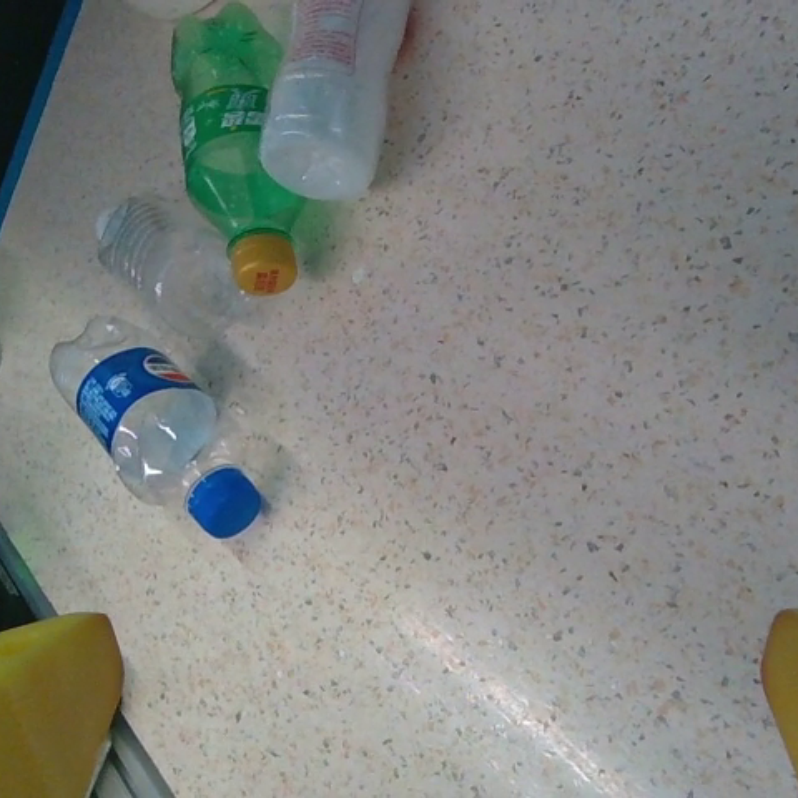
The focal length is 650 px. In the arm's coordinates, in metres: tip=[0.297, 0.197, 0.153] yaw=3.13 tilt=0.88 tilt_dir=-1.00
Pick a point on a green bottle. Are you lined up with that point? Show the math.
Green bottle: pixel (225, 57)
Where the gripper would land if lowered vertically: (685, 599)
Gap right in the picture ≈ -0.185 m
Gap up in the picture ≈ 0.260 m
Picture right, in the arm's axes = (cos(yaw), sin(yaw)) = (cos(3.13), sin(3.13)) = (-1.000, 0.012)
Picture up, in the arm's axes = (-sin(yaw), cos(yaw)) = (-0.012, -1.000)
Move = gap right * picture right + gap up * picture up = -0.185 * (-1.000, 0.012) + 0.260 * (-0.012, -1.000) = (0.182, -0.262) m
Target = tip + move = (0.297, 0.197) + (0.182, -0.262) = (0.479, -0.065) m
Length of the move = sqrt(0.182^2 + (-0.262)^2) = 0.319 m
Lined up (within 0.02 m)? 0.319 >= 0.02, so no
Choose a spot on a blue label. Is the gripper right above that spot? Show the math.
Blue label: pixel (130, 374)
Where the gripper would land if lowered vertically: (685, 599)
Gap right in the picture ≈ -0.249 m
Gap up in the picture ≈ 0.105 m
Picture right, in the arm's axes = (cos(yaw), sin(yaw)) = (cos(3.13), sin(3.13)) = (-1.000, 0.012)
Picture up, in the arm's axes = (-sin(yaw), cos(yaw)) = (-0.012, -1.000)
Move = gap right * picture right + gap up * picture up = -0.249 * (-1.000, 0.012) + 0.105 * (-0.012, -1.000) = (0.248, -0.108) m
Target = tip + move = (0.297, 0.197) + (0.248, -0.108) = (0.545, 0.089) m
Length of the move = sqrt(0.248^2 + (-0.108)^2) = 0.270 m
Lined up (within 0.02 m)? 0.270 >= 0.02, so no
